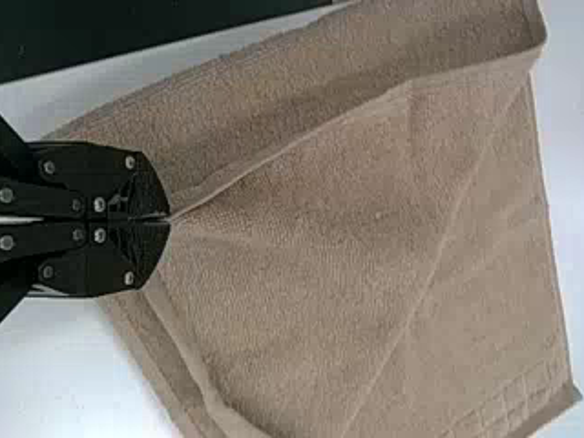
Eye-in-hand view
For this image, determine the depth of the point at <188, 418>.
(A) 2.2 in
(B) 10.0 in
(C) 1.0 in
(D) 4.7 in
B
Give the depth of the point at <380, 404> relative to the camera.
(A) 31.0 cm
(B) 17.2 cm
A
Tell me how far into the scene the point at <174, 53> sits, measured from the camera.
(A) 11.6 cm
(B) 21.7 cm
B
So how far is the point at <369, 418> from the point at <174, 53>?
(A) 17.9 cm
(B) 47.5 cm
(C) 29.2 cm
C
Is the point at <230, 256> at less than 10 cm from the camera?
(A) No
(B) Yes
A
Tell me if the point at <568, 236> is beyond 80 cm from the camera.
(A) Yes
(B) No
B
